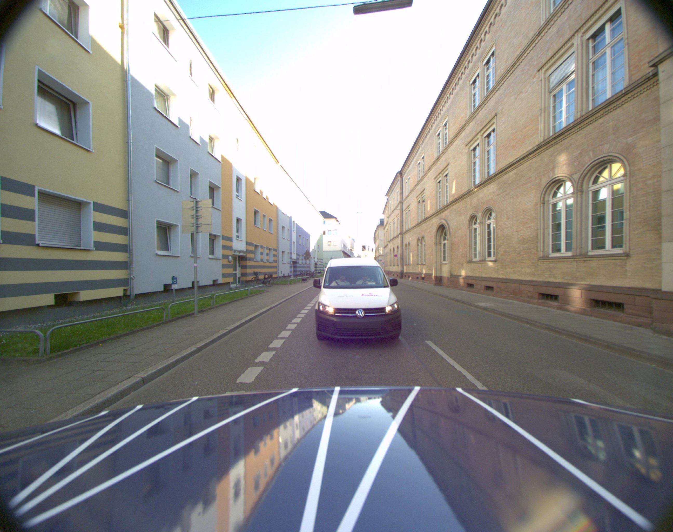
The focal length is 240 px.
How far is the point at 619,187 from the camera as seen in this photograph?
6378 millimetres

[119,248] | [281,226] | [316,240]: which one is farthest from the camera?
[316,240]

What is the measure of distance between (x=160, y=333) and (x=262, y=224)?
1529 centimetres

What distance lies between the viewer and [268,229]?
2129 centimetres

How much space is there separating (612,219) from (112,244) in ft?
48.0

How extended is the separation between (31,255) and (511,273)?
15.4 meters

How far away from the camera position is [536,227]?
8.92 m

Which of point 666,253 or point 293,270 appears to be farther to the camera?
point 293,270

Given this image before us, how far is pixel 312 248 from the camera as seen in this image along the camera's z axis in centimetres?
4068

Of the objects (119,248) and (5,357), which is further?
(119,248)

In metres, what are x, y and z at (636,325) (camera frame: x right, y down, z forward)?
(7.20, 1.38, 5.70)

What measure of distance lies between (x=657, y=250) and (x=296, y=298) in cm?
1227

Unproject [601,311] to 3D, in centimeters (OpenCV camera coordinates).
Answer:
(756, 121, 677)

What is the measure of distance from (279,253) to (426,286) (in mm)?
14637

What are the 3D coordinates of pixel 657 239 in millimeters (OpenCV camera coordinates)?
(7314, -655, 5406)

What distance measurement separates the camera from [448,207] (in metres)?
16.8

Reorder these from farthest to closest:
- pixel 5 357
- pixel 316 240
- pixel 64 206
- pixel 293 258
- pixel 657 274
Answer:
pixel 316 240 → pixel 293 258 → pixel 64 206 → pixel 657 274 → pixel 5 357

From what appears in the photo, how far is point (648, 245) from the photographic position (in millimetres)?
5574

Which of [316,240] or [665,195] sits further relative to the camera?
[316,240]

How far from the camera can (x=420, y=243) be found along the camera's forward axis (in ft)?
80.1

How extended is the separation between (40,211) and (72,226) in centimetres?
75

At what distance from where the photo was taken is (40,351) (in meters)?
4.07

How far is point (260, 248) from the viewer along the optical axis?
63.8 ft
